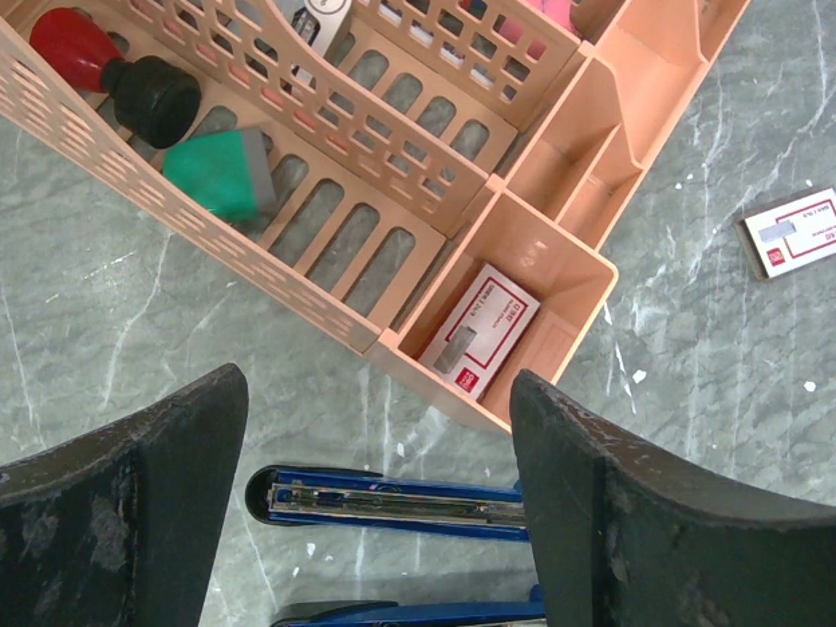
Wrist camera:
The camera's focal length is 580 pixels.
Tell the distance of the fingers tips to the white-and-red box at pixel (495, 311).
Around 17.0 cm, I'd say.

From the fingertips, how far forward (along the gripper axis) is the peach desk organizer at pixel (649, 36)?
Still 24.9 cm.

sideways offset the peach desk organizer vs gripper
Around 14.6 cm to the right.

